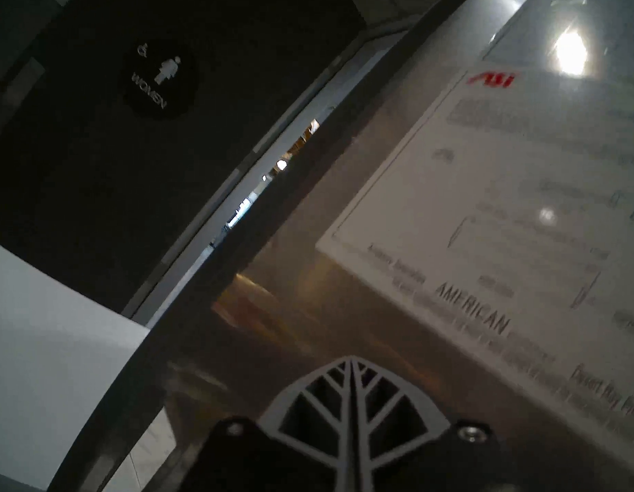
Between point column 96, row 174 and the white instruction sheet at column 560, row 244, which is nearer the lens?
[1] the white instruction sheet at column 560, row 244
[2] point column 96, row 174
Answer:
[1] the white instruction sheet at column 560, row 244
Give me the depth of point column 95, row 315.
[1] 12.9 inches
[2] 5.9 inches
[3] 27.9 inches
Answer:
[3] 27.9 inches
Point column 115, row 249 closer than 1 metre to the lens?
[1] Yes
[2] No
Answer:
[2] No
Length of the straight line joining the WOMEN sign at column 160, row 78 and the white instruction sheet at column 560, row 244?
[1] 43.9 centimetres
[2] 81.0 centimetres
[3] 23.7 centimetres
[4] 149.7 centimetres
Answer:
[4] 149.7 centimetres
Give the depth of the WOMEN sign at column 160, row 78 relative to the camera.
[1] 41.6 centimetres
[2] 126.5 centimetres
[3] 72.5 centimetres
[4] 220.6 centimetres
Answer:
[2] 126.5 centimetres
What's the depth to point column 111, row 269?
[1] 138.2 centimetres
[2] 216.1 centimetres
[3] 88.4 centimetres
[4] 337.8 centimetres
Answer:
[1] 138.2 centimetres
